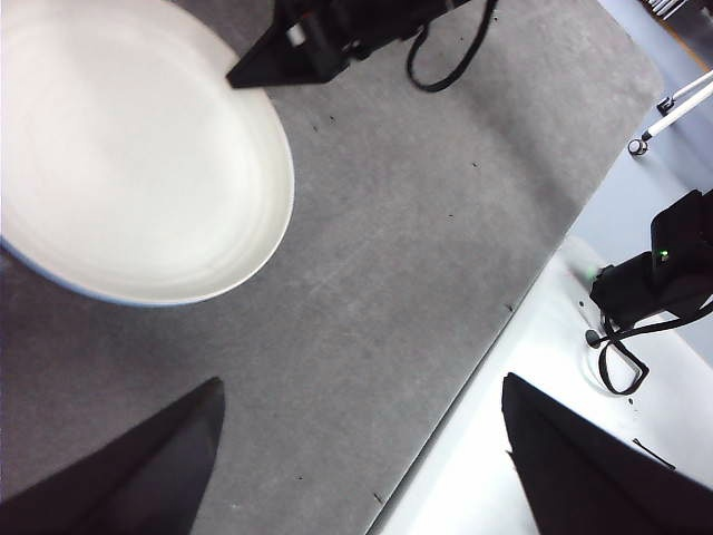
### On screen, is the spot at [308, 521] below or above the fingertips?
below

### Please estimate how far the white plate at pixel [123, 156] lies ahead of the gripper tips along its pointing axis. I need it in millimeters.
205

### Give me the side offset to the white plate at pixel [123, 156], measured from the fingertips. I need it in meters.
0.15 left

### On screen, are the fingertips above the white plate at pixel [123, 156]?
no

